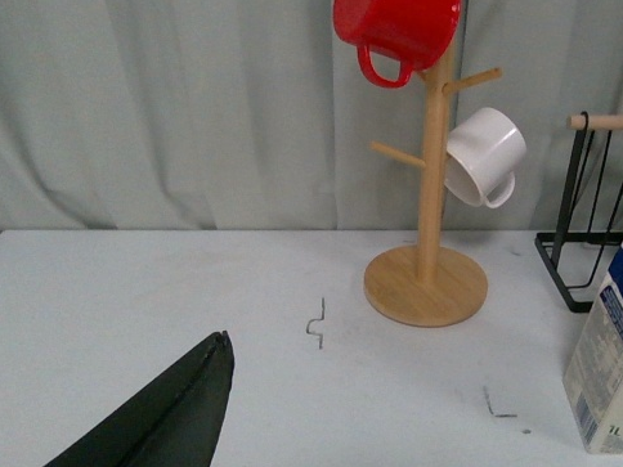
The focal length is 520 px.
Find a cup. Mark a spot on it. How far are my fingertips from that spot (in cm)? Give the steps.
Where the fingertips would meet: pixel (431, 337), depth ~ 10.2 cm
Cup: pixel (484, 147), depth ~ 45.2 cm
Ahead = object depth - fingertip depth = 45.2 - 10.2 = 35.0 cm
Right of the fingertips ~ 7.7 cm
Down from the fingertips ~ -9.3 cm
Total distance = sqrt(ahead**2 + right**2 + down**2) = sqrt(35.0**2 + 7.7**2 + (-9.3)**2) = 37.0 cm
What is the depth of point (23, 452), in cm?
35.8
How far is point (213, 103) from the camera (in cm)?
49.3
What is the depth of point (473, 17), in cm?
45.8
